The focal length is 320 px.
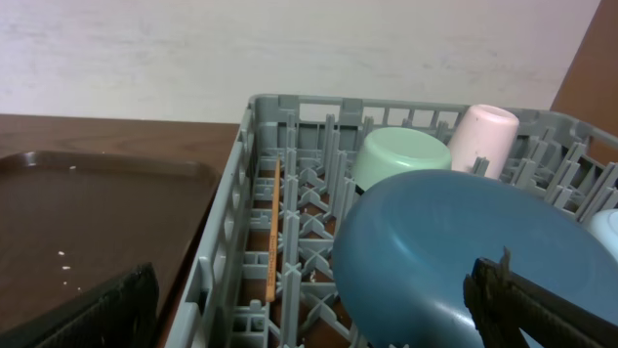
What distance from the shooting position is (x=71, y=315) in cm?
6.4

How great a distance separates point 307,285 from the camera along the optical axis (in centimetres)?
27.5

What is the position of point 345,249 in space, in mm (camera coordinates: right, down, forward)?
(23, 48, 203)

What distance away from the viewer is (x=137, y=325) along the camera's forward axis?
0.086m

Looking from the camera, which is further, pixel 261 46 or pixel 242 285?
pixel 261 46

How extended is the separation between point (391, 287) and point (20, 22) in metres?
0.689

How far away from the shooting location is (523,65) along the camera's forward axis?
23.24 inches

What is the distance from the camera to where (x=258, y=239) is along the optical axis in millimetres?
333

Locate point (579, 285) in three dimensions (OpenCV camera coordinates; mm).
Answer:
(144, 60, 169)

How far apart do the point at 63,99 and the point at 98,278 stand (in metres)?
0.455

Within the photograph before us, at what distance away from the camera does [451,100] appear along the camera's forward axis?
0.618 meters

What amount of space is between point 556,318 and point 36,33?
0.726m

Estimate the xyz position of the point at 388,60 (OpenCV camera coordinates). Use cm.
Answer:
(14.4, -20.6, 57.3)

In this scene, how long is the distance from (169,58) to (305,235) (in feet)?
1.370

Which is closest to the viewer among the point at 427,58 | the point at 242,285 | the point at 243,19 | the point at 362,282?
the point at 362,282

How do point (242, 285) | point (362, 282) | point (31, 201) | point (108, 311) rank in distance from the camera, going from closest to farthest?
point (108, 311) → point (362, 282) → point (242, 285) → point (31, 201)

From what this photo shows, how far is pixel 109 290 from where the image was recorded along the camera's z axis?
7.4 centimetres

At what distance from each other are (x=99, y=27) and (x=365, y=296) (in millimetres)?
598

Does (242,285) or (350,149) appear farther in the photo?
(350,149)

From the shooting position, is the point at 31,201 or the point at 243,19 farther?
the point at 243,19

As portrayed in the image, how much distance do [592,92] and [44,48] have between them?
94.4cm

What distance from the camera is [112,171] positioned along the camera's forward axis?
42.8 centimetres

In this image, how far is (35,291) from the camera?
267 mm
